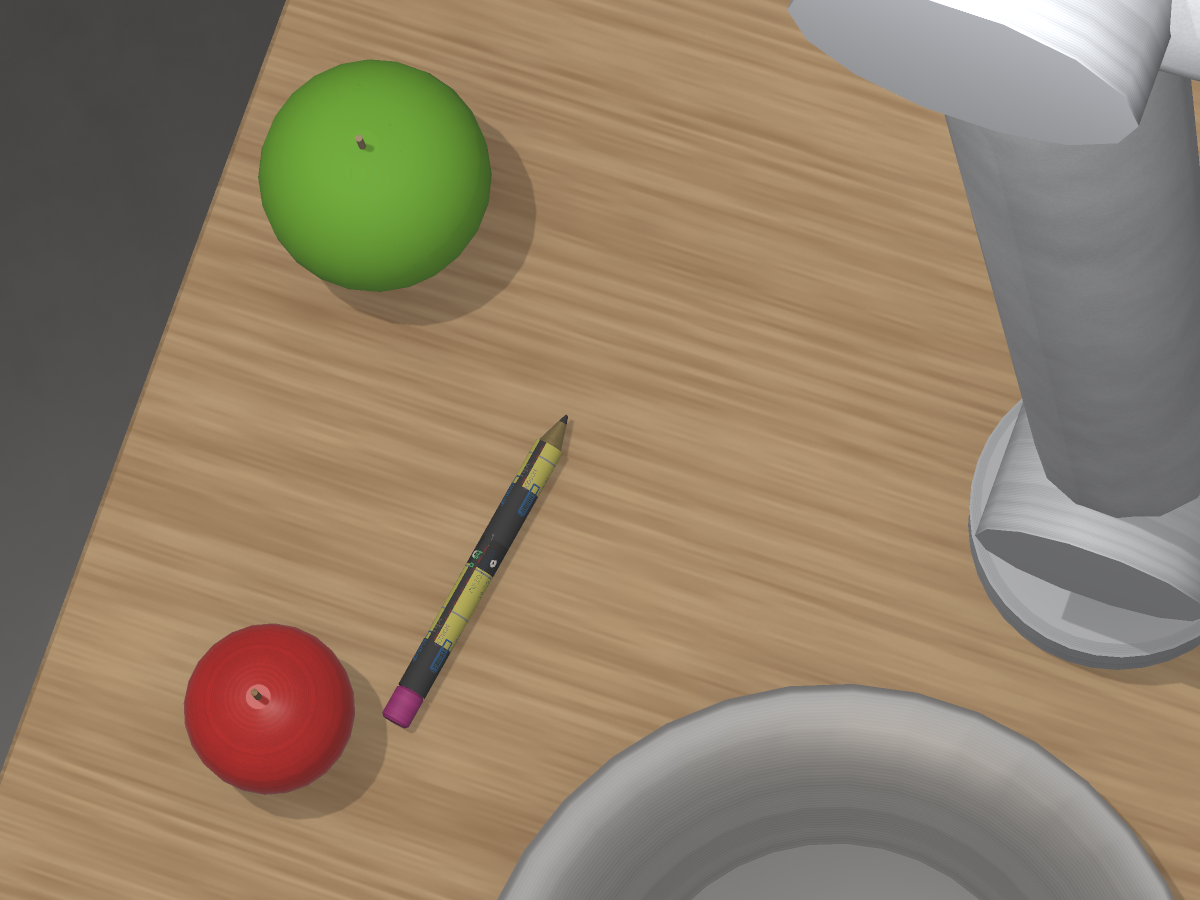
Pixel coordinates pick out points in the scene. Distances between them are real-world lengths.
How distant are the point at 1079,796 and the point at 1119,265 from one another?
1.407ft

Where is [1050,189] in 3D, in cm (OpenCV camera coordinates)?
(10.9, -6.3, 104.6)

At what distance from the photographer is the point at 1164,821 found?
1.519 metres

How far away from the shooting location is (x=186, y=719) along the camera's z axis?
1.510 metres

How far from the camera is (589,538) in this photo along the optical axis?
155.3cm

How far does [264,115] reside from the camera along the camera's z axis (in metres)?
1.595

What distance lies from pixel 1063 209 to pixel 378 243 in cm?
49.2

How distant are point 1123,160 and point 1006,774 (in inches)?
20.00

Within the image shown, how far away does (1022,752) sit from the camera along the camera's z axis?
1.510 m

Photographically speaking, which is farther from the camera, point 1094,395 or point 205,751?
point 205,751

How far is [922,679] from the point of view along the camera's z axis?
1535 mm

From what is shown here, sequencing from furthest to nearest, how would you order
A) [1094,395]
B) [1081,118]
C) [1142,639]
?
1. [1142,639]
2. [1094,395]
3. [1081,118]

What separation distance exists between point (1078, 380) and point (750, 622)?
343 millimetres

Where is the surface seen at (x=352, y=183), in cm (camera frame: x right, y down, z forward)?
(-8.6, -9.3, 150.9)

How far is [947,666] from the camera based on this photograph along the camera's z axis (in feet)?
5.037

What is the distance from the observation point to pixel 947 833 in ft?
4.970
